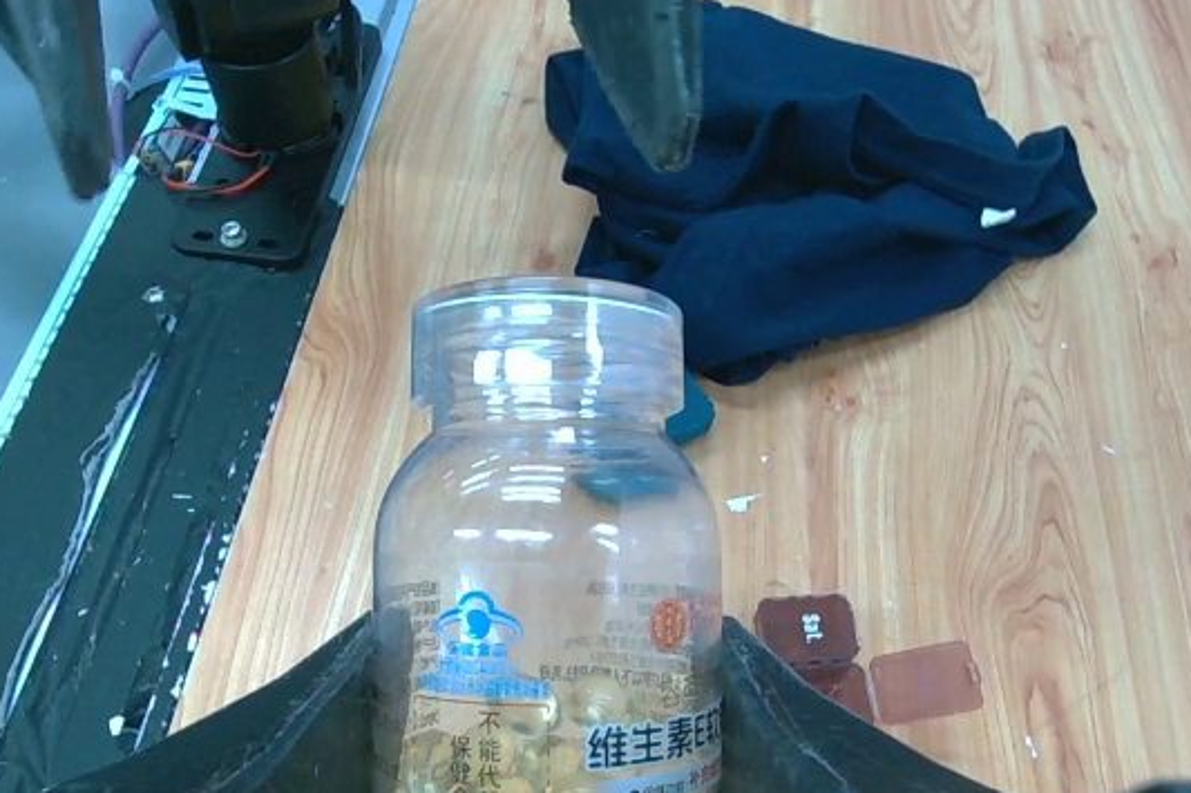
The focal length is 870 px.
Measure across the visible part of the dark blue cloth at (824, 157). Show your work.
True span ≈ 22.2 cm
Opposite edges: (585, 241), (980, 103)
Apparent span = sqrt((980 - 585)^2 + (241 - 103)^2) = 418 px
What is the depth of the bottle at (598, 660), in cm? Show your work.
True span ≈ 4.3 cm
Opposite edges: (383, 660), (716, 660)
Apparent span = 716 - 383 = 333 px
Distance = focal length * true span / apparent span = 870 * 4.3 / 333 = 11.2 cm
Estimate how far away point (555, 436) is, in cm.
10.7
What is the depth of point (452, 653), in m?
0.105
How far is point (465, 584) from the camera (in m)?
0.105
